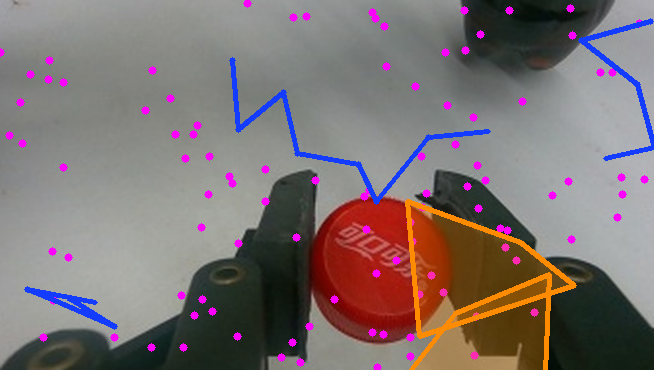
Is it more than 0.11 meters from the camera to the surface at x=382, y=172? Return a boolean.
true
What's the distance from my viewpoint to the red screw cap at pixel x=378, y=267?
0.085 meters
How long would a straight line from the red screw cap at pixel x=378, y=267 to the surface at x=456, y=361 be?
0.092 meters
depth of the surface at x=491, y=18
0.168 meters
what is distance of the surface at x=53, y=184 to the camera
0.198 meters
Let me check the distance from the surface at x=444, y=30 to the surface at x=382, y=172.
0.094 meters
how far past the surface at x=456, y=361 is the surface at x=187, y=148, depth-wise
0.048 meters
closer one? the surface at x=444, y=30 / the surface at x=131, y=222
the surface at x=131, y=222
